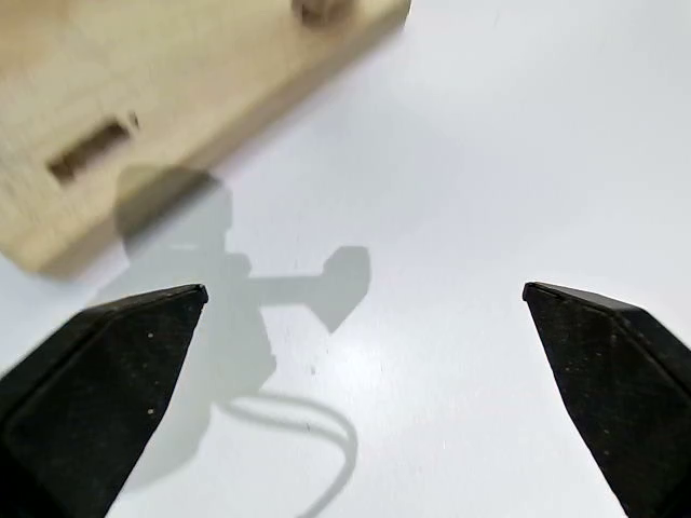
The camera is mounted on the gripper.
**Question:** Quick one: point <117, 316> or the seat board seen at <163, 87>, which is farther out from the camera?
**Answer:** the seat board seen at <163, 87>

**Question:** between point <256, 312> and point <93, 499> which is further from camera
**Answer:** point <256, 312>

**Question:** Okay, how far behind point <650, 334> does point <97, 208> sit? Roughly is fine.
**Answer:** 3 inches

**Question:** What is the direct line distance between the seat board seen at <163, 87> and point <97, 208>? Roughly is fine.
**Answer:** 3 inches

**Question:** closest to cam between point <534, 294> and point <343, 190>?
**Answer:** point <534, 294>

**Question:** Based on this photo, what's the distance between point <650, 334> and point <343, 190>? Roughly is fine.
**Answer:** 6 inches

